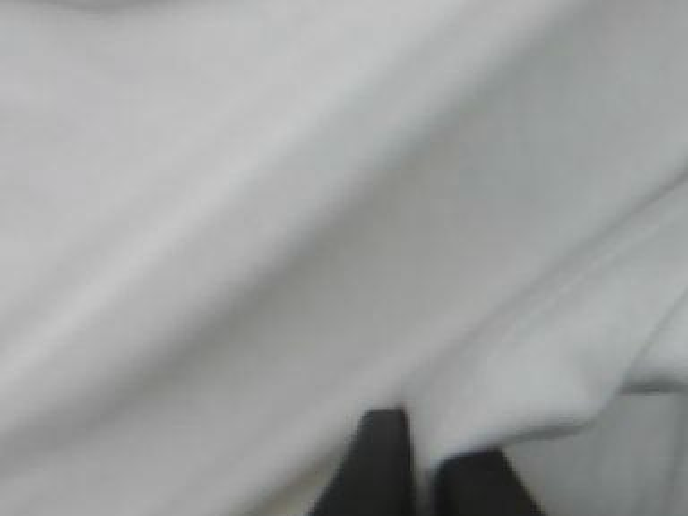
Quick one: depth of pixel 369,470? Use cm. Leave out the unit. 9.8
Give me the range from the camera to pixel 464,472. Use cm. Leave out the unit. 9.7
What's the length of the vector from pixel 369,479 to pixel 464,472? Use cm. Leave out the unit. 1.0
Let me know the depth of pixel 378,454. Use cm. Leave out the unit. 10.1
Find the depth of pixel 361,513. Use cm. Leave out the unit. 8.9
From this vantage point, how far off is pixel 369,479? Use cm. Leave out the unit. 9.6
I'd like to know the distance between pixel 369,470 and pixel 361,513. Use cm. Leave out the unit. 0.9
